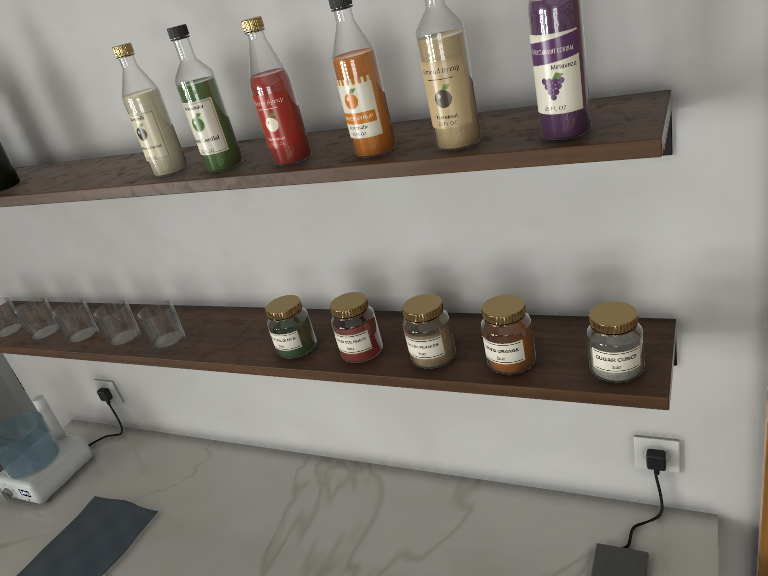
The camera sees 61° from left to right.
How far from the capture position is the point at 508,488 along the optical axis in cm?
149.8

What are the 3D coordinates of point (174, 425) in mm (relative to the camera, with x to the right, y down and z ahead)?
(-632, 415, 1959)

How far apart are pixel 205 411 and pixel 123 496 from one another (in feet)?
1.014

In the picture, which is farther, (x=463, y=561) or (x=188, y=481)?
(x=188, y=481)

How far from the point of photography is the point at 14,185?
142.6 cm

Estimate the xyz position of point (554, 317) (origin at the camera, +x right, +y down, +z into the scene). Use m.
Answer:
(0.321, 0.056, 1.221)

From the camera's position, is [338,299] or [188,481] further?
[188,481]

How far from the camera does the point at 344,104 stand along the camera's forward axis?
96.6 centimetres

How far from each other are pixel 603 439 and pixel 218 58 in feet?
3.528

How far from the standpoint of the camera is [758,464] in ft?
4.000

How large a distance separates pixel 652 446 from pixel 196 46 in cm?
118.0

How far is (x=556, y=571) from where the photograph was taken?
1286mm

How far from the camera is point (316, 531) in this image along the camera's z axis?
1516mm

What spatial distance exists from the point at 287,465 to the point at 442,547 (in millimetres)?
523

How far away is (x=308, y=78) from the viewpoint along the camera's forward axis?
3.868 ft

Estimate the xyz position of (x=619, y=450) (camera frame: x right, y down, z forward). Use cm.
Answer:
(48.4, 33.4, 133.3)

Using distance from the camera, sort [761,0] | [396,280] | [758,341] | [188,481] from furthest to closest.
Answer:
[188,481]
[396,280]
[758,341]
[761,0]

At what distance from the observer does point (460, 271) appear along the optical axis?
1263mm

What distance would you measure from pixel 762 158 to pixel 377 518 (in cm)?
107.8

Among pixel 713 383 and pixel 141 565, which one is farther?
pixel 141 565

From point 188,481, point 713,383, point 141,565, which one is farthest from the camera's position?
point 188,481

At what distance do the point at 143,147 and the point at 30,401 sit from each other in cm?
152.7

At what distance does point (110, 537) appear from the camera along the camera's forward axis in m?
1.645
